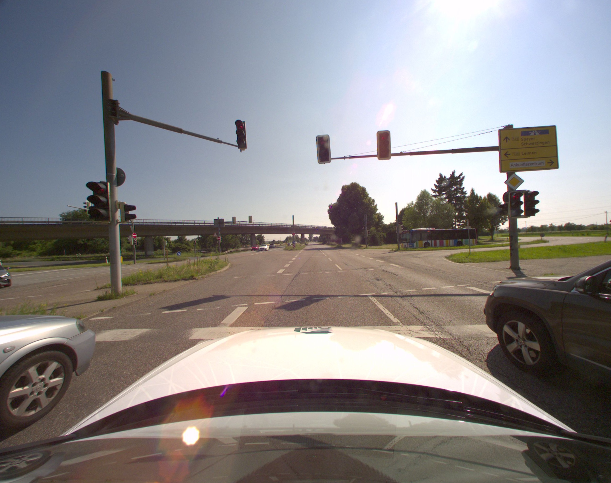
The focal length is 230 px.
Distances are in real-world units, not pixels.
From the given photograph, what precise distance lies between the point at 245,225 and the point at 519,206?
60.6 meters

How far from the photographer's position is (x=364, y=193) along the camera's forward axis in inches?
2043

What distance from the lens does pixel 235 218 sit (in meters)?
42.1

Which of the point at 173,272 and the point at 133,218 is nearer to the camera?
the point at 133,218

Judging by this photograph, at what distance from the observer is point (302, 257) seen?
72.0 feet

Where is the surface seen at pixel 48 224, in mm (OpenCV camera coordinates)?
(-41275, -2377, 36178)

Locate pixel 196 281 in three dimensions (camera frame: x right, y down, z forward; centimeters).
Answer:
(-462, 167, 928)

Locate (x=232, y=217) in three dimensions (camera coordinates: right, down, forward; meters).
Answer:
(-14.22, -4.19, 42.01)

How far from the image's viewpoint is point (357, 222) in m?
49.7

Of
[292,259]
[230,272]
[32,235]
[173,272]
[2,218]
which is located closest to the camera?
[173,272]

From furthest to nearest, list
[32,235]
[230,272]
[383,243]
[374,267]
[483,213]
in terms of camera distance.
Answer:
[383,243]
[483,213]
[32,235]
[374,267]
[230,272]

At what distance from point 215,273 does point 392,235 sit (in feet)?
238

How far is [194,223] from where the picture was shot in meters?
54.1

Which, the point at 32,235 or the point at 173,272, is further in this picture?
the point at 32,235

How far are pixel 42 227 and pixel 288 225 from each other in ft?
184

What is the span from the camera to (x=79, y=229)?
40.0m

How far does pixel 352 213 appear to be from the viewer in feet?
162

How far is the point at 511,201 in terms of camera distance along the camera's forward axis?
1056 centimetres

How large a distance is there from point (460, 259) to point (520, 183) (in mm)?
5495

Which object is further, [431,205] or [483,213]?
[483,213]

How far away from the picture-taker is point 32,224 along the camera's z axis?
1383 inches

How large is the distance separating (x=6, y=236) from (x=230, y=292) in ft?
173

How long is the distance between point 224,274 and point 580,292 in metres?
11.4
